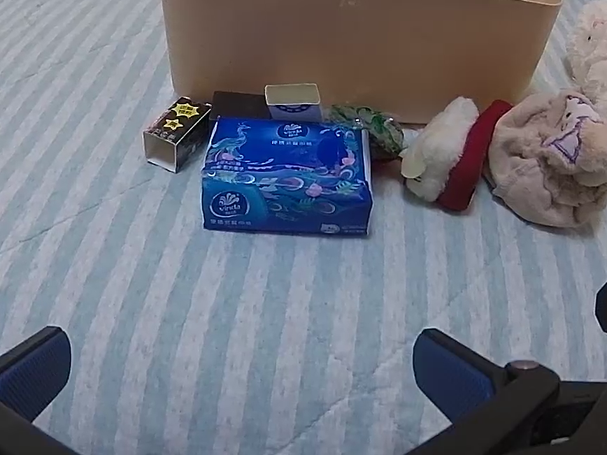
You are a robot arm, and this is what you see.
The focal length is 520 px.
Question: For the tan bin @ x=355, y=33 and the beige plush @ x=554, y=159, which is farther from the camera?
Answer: The tan bin.

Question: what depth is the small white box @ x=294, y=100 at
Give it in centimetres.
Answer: Approx. 30.3 centimetres.

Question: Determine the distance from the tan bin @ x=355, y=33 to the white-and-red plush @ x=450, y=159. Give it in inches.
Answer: Approx. 3.9 inches.

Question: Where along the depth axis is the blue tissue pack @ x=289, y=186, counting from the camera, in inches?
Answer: Approx. 10.7 inches.

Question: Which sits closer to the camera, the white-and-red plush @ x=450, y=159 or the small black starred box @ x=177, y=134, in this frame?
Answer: The white-and-red plush.

